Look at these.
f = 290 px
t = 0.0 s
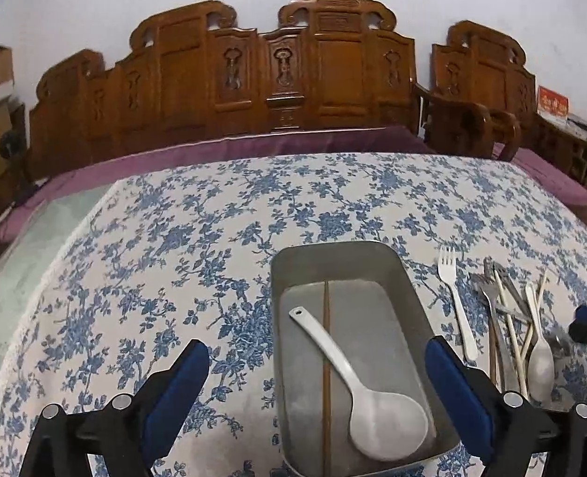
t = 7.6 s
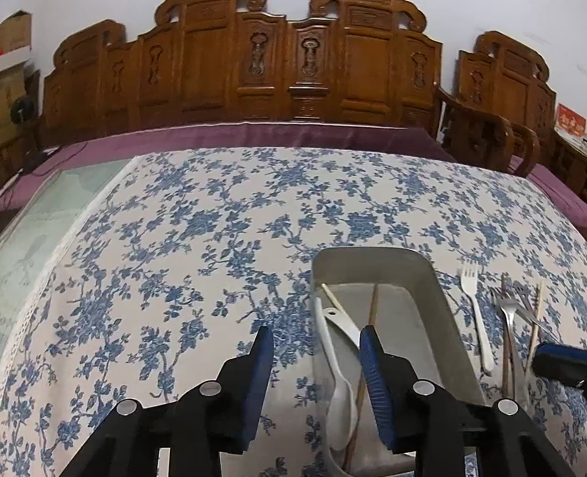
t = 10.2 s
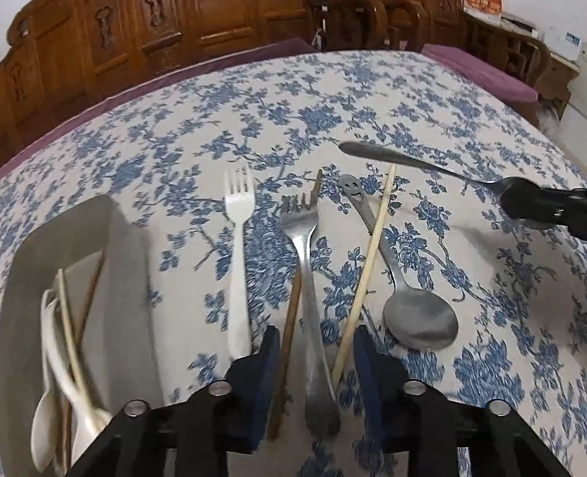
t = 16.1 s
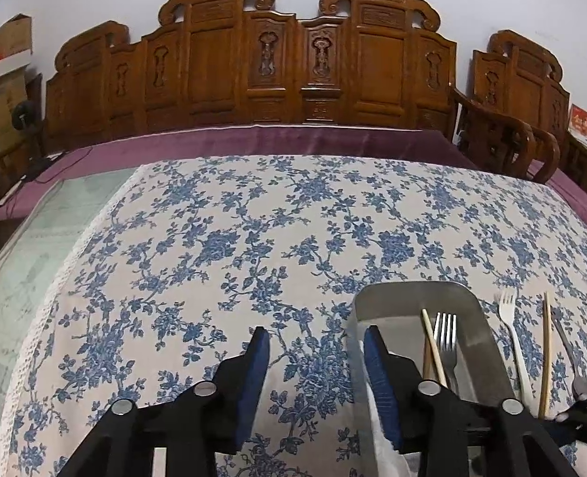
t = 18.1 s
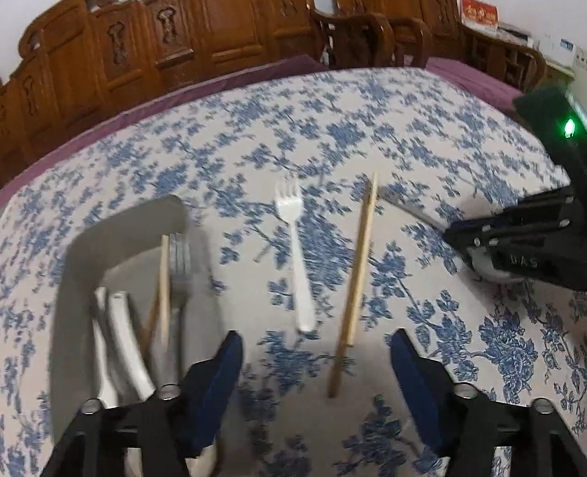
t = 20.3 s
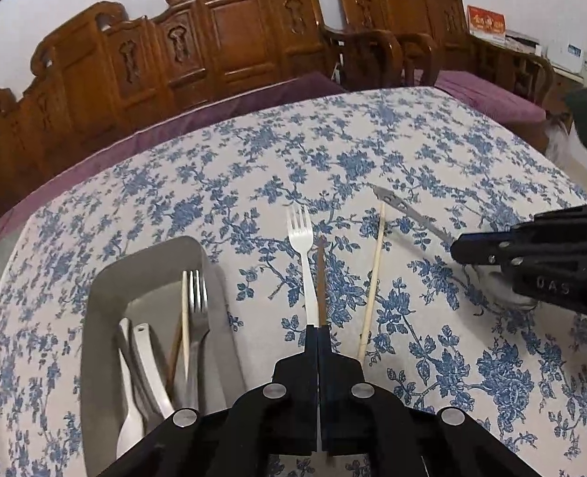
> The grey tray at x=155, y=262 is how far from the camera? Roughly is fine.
Roughly 10 inches.
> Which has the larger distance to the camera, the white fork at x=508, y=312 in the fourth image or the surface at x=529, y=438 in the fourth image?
The white fork at x=508, y=312 in the fourth image.
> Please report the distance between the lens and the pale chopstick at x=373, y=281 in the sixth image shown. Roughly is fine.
Roughly 9 inches.
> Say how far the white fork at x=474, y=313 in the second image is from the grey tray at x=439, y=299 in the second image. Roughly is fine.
Roughly 3 inches.
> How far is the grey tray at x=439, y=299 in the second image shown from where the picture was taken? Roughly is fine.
Roughly 10 inches.
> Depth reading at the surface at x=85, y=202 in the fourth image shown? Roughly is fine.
Roughly 19 inches.
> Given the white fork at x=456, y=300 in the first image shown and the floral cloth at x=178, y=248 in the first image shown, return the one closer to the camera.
The white fork.
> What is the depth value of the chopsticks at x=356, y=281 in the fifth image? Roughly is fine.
Roughly 8 inches.
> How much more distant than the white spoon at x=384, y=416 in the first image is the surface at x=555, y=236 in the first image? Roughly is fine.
Roughly 7 inches.
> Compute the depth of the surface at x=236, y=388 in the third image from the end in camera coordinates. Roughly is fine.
Roughly 3 inches.
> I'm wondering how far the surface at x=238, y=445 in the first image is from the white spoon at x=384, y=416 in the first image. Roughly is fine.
Roughly 4 inches.
